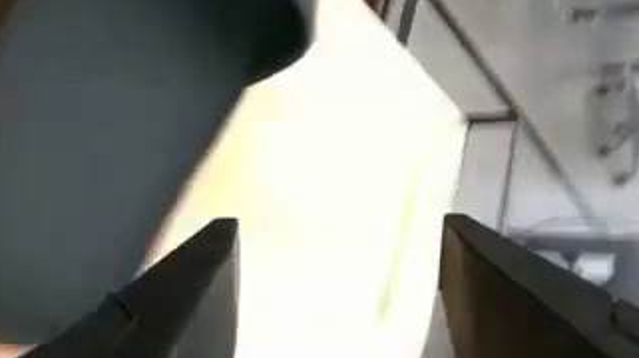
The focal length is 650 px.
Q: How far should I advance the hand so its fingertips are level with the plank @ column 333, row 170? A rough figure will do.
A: About 0.19 metres
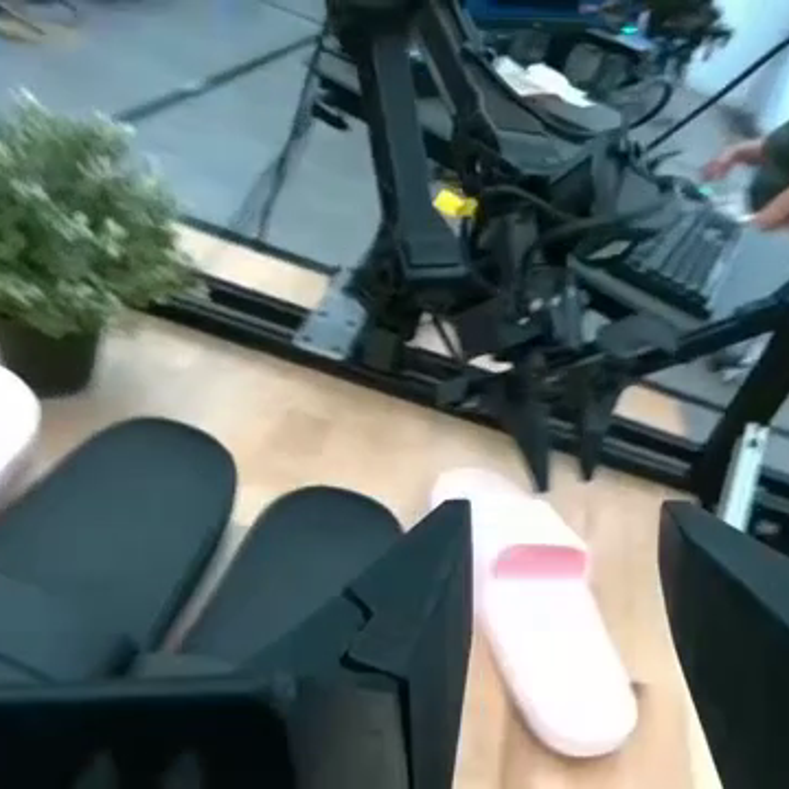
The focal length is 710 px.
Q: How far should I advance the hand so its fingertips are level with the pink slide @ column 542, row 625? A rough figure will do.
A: About 0.33 metres
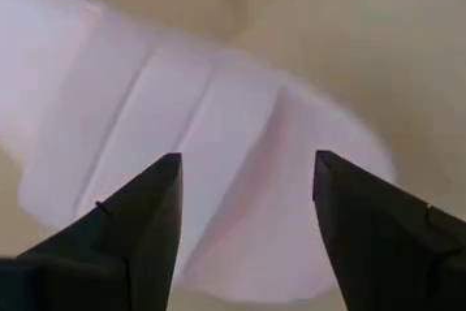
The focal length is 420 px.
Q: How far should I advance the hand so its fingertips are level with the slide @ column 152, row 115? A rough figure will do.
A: About 0.05 metres
